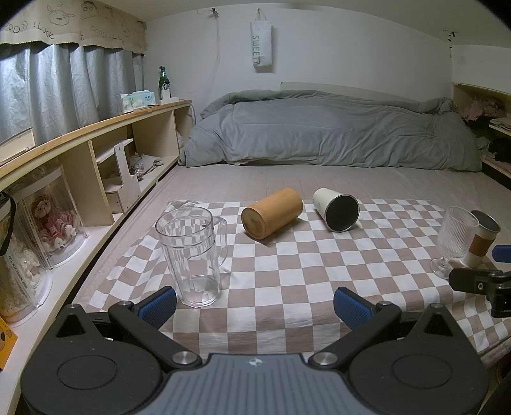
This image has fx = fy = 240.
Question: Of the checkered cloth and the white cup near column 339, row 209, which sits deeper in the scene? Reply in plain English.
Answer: Of the checkered cloth and the white cup near column 339, row 209, the camera is farther from the white cup.

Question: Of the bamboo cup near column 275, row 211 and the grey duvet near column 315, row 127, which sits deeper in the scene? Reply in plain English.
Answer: Of the bamboo cup near column 275, row 211 and the grey duvet, the camera is farther from the grey duvet.

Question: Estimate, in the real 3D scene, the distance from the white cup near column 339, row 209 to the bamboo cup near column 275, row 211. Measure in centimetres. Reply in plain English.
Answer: The estimated distance from the bamboo cup near column 275, row 211 to the white cup near column 339, row 209 is 13.8 cm.

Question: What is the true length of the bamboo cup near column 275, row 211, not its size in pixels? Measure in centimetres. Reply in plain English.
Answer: The object referred to as the bamboo cup near column 275, row 211 is roughly 13.6 cm long.

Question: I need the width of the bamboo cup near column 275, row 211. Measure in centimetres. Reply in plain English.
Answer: The bamboo cup near column 275, row 211 measures 6.6 cm across.

